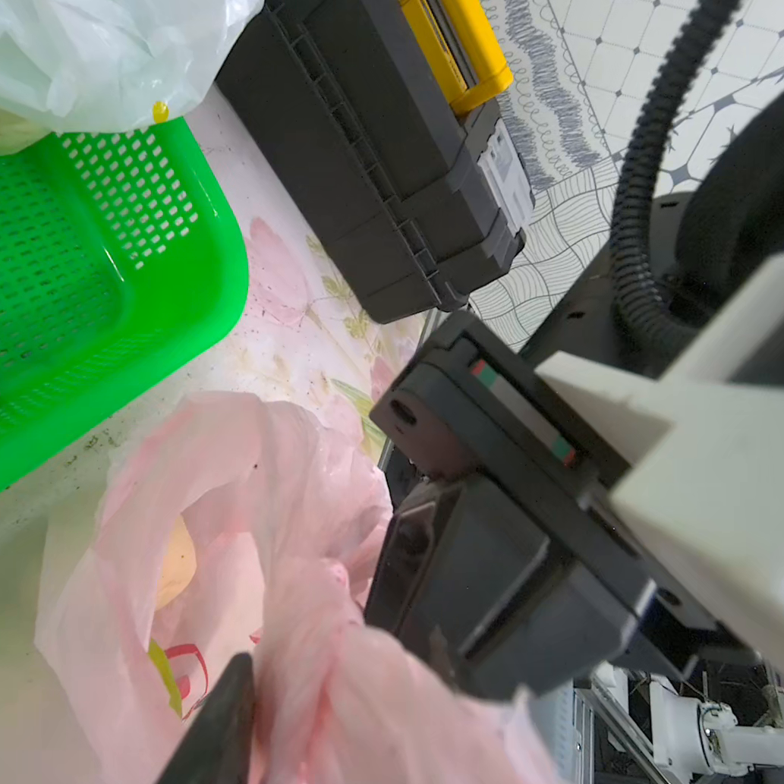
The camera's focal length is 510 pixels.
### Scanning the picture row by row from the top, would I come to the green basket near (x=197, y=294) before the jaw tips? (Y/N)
Y

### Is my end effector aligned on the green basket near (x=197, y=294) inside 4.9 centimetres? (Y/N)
N

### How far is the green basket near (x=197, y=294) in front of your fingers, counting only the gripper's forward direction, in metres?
around 0.271 metres

